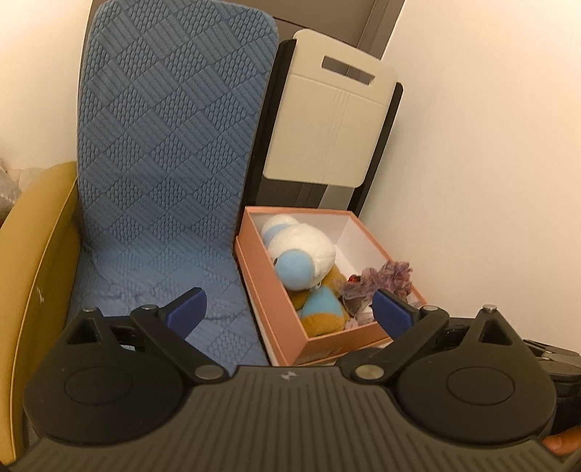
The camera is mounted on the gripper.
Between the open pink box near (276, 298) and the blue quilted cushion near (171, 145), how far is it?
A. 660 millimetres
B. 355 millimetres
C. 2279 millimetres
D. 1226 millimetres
B.
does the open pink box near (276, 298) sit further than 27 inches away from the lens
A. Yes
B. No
B.
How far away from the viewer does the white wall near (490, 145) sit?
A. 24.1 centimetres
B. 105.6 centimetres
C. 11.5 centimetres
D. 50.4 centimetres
D.
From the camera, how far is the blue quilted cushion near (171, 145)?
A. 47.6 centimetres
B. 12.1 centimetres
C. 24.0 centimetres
A.
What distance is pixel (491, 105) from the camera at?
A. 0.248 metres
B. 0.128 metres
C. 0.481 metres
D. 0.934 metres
C.
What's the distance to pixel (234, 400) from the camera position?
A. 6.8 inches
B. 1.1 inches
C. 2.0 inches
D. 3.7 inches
C.
